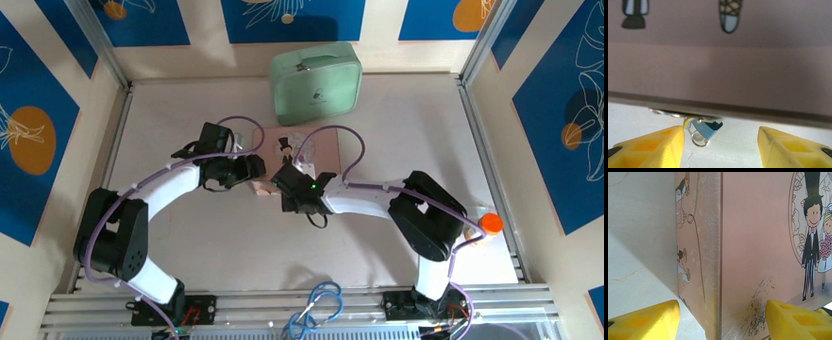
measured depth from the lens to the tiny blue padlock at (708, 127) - 8.3 cm
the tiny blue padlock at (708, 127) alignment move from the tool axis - left by 0.8 cm, up by 1.1 cm
